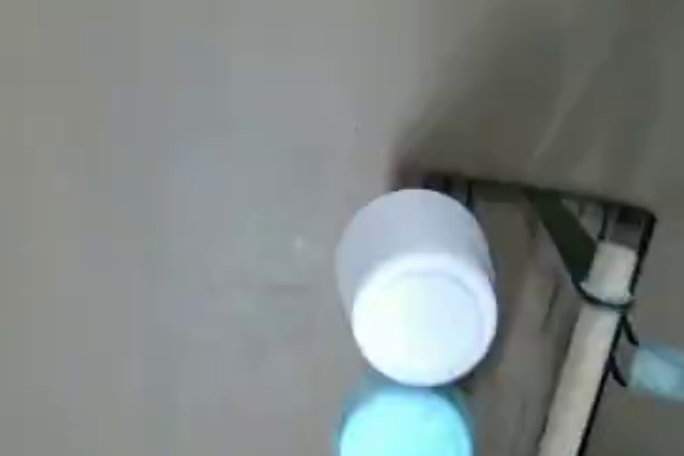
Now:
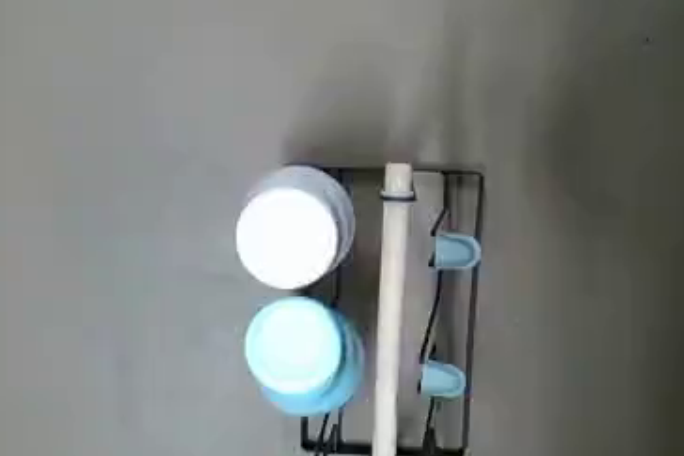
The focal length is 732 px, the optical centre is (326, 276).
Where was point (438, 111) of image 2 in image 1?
[609, 125]
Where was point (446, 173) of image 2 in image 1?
[606, 206]
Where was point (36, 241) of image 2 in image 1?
[66, 218]
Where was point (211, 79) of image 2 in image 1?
[314, 42]
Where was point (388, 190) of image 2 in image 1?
[595, 290]
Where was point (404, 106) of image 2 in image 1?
[565, 112]
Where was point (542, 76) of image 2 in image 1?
out of view
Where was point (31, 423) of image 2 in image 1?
[41, 429]
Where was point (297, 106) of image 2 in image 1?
[424, 93]
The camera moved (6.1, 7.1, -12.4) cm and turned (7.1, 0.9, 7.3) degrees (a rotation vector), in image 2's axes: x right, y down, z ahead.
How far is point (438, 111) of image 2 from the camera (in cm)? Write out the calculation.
Same point in image 1: (609, 125)
Lens distortion: small
Without the rotation = (609, 125) rotated by (-7.1, -0.9, -7.3) degrees = (575, 185)
Parallax in x = 575 - 438 = 137 px
Pixels from centre = 575 - 326 = 249 px
Depth = (focal length × move right - pixels from centre × move ahead) / parallax = (732 × 6.1 - 249 × (-12.4)) / 137 = (4465.2 - (-3087.6)) / 137 = 7552.8 / 137 = 55.1 cm
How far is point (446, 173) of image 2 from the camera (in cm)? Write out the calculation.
Same point in image 1: (606, 206)
Lens distortion: small
Without the rotation = (606, 206) rotated by (-7.1, -0.9, -7.3) degrees = (586, 263)
Parallax in x = 586 - 446 = 140 px
Pixels from centre = 586 - 326 = 260 px
Depth = (focal length × move right - pixels from centre × move ahead) / parallax = (732 × 6.1 - 260 × (-12.4)) / 140 = (4465.2 - (-3224)) / 140 = 7689.2 / 140 = 54.9 cm
